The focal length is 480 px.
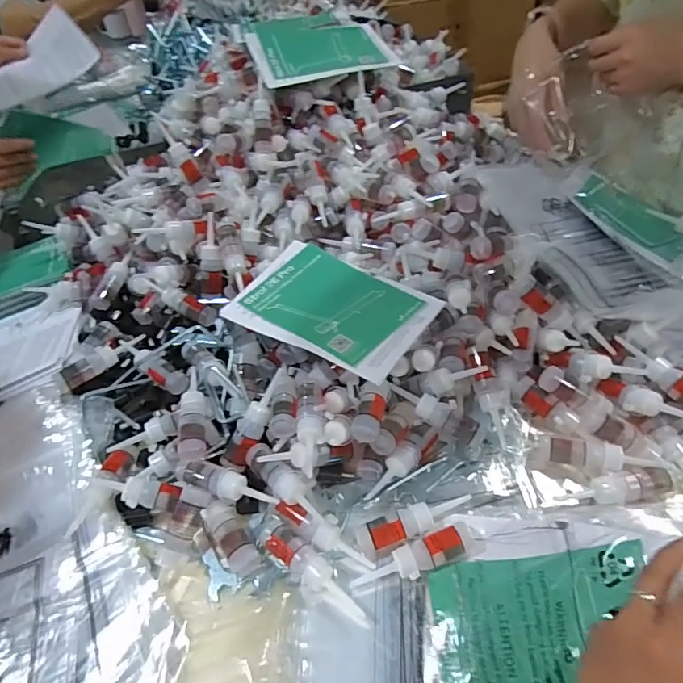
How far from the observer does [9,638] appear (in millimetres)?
413

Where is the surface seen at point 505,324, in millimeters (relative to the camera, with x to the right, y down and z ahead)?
(181, -18, 531)

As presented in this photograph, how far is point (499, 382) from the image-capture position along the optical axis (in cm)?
51.4

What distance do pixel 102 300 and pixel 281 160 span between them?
1.088 feet

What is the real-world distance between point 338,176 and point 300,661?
57.2cm

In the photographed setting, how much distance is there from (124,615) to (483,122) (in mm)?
897

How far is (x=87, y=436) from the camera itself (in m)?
0.522

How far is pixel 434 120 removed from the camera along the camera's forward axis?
2.440 ft

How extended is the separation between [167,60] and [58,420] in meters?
0.857

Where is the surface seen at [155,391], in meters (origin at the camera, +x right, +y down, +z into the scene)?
(-0.218, 0.059, 0.564)

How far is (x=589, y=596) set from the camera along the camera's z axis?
0.379 metres

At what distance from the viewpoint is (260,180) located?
70.9cm

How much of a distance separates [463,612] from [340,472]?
0.533ft

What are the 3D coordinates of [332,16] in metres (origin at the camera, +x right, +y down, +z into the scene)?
(-0.018, -0.622, 0.922)

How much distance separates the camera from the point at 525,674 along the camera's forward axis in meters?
0.355

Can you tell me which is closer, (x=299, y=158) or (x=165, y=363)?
(x=165, y=363)

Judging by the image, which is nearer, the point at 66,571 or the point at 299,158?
the point at 66,571

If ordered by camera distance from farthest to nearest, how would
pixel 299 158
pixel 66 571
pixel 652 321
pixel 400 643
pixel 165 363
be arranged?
pixel 299 158 > pixel 165 363 > pixel 652 321 > pixel 66 571 > pixel 400 643

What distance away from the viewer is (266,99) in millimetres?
702

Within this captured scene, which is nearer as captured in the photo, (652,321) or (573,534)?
(573,534)

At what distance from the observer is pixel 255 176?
0.715 metres

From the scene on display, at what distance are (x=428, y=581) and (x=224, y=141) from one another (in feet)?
2.021

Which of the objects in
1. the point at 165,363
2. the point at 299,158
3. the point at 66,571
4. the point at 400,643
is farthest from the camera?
the point at 299,158
